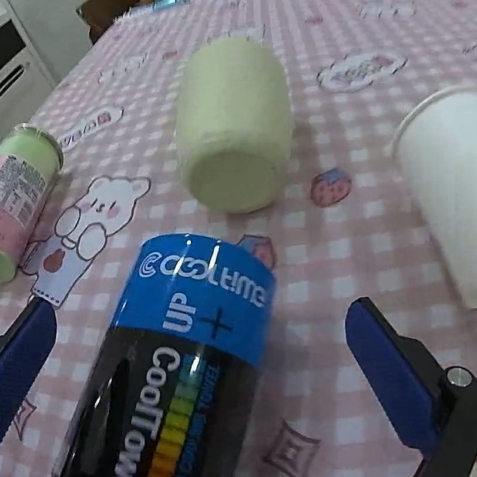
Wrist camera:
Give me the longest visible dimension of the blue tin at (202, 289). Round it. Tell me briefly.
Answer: Somewhere around 6 centimeters.
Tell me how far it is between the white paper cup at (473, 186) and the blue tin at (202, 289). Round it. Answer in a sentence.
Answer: My estimate is 12 centimeters.
